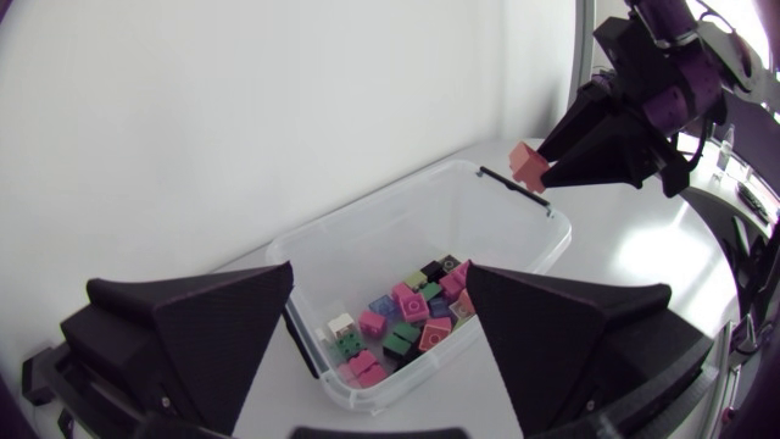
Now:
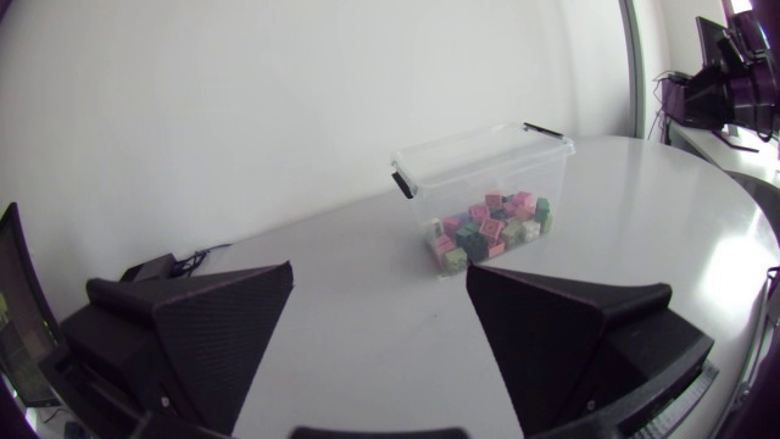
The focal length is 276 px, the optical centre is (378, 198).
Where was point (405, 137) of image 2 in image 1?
[288, 165]
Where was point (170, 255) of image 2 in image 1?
[47, 345]
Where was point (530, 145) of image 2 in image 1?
[486, 202]
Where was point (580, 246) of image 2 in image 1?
hidden
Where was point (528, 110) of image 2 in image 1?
[450, 114]
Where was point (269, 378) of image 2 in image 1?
out of view
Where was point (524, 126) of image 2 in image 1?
[478, 171]
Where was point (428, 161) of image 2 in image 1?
[329, 244]
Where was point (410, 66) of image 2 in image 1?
[297, 60]
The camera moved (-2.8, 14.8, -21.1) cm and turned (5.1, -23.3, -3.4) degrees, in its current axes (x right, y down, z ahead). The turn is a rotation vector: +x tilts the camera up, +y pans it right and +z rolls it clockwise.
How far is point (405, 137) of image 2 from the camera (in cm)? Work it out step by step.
Same point in image 1: (288, 165)
Lens distortion: small
Without the rotation = (288, 165) rotated by (-5.1, 23.3, 3.4) degrees = (405, 189)
Disparity in y = 189 - 137 = 52 px
Pixels from centre = 189 - 198 = -9 px
Depth = (focal length * move down - pixels from centre * move ahead) / disparity = (276 * 14.8 - (-9) * (-21.1)) / 52 = (4084.8 - 189.9) / 52 = 3894.9 / 52 = 74.9 cm
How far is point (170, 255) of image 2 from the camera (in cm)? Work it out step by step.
Same point in image 1: (47, 345)
Lens distortion: too large to triangulate
Depth ≈ 63.4 cm
